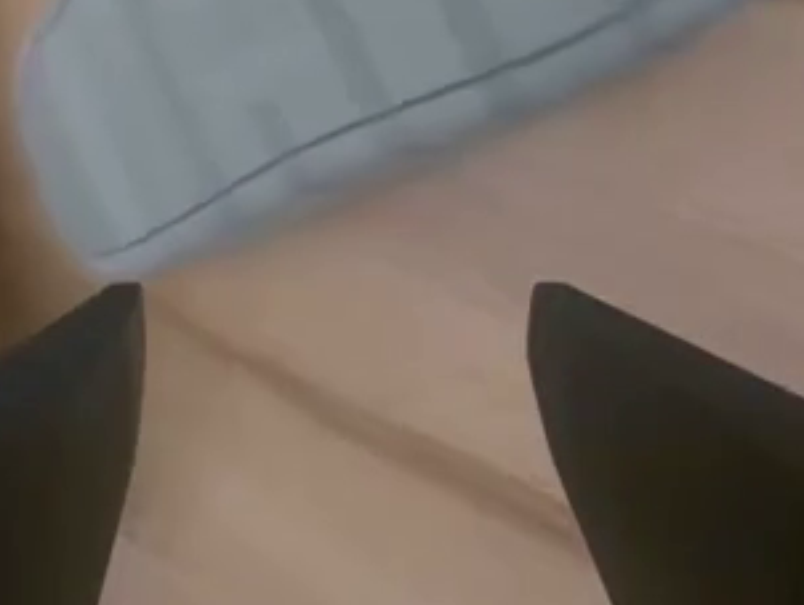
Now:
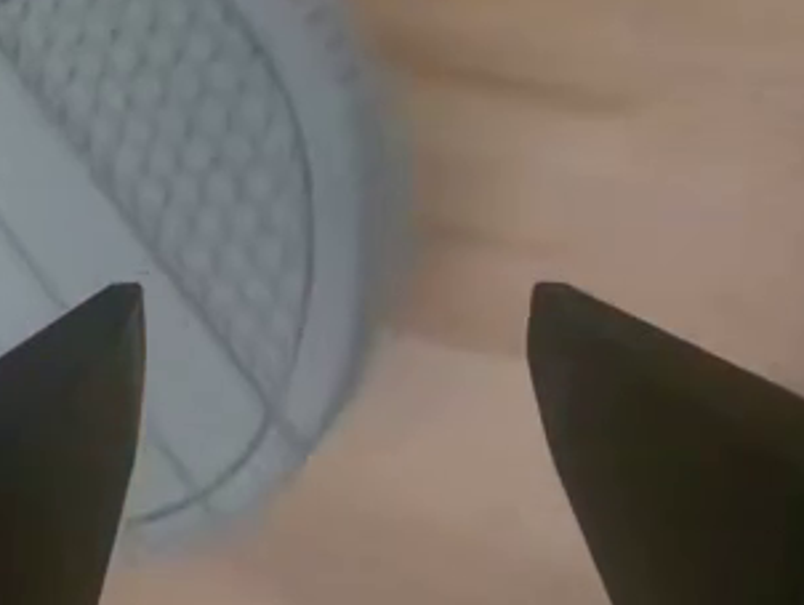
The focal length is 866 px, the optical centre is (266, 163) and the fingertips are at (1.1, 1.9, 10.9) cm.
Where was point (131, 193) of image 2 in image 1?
out of view
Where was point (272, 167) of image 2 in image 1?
out of view
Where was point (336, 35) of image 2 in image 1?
out of view
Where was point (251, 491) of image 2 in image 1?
[713, 1]
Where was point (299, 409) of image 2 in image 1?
out of view
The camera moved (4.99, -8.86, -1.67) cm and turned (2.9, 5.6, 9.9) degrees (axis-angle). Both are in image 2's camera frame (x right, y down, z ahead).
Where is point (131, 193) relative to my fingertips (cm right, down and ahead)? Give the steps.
Match in image 1: out of view, so can't triangulate
Depth ≈ 14.4 cm
Right of the camera = (x − centre x) × depth ÷ focal length = (131 − 266) × 14.4 ÷ 866 = -2.2 cm
Down from the camera = (y − centre y) × depth ÷ focal length = (193 − 163) × 14.4 ÷ 866 = 0.5 cm
From the fingertips = (right, down, depth) − fingertips = (-2.2, 0.5, 14.4) − (1.1, 1.9, 10.9) = (-3.3, -1.4, 3.5) cm
If I closed now, would that point be between the fingertips? no
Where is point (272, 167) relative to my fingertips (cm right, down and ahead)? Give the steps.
Match in image 1: out of view, so can't triangulate
Depth ≈ 13.3 cm
Right of the camera = (x − centre x) × depth ÷ focal length = (272 − 266) × 13.3 ÷ 866 = 0.1 cm
Down from the camera = (y − centre y) × depth ÷ focal length = (167 − 163) × 13.3 ÷ 866 = 0.1 cm
From the fingertips = (right, down, depth) − fingertips = (0.1, 0.1, 13.3) − (1.1, 1.9, 10.9) = (-1.0, -1.8, 2.4) cm
If I closed now, would that point be between the fingertips? no
